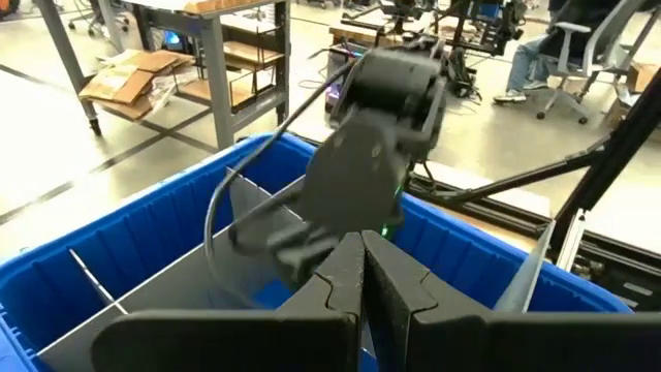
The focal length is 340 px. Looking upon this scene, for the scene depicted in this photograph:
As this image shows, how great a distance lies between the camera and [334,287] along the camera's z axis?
6.7 cm

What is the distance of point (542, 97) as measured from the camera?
3425mm

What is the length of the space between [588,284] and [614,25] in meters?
3.439

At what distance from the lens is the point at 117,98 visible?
6.227 feet

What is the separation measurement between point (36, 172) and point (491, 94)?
12.556 feet

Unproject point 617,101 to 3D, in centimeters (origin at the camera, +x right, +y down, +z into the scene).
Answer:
(265.4, -81.2, 308.7)

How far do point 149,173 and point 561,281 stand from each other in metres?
2.157

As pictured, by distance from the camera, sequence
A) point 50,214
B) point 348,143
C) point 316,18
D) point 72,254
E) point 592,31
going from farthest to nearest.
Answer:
point 316,18 > point 592,31 > point 50,214 > point 72,254 > point 348,143

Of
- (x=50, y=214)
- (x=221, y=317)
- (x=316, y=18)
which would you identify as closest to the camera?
(x=221, y=317)

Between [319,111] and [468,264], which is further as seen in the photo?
[319,111]

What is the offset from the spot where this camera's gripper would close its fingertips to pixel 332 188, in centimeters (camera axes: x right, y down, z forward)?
(-1.1, -1.9, 10.1)

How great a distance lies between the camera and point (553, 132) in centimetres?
295.6

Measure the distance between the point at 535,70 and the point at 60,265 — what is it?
380.1 cm

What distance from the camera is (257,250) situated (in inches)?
19.52

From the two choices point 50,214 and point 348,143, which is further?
point 50,214

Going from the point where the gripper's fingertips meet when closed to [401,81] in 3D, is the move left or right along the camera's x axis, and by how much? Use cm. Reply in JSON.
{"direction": "right", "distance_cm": 4.3}

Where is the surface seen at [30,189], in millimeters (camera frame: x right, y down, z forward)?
(-1677, 5, 1833)

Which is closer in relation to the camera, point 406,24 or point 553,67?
point 406,24

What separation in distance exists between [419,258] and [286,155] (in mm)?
273

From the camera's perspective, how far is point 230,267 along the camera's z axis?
18.17 inches

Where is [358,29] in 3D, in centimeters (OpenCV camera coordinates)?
(16.4, -100.8, 210.8)

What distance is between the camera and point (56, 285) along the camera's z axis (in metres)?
0.383

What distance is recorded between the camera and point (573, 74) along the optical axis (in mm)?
2973

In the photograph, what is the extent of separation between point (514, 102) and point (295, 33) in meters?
2.624

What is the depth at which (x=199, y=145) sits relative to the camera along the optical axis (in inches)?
90.21

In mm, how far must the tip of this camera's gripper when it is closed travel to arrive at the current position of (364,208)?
98

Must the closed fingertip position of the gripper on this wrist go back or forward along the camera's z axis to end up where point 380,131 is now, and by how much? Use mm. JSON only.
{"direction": "forward", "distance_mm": 89}
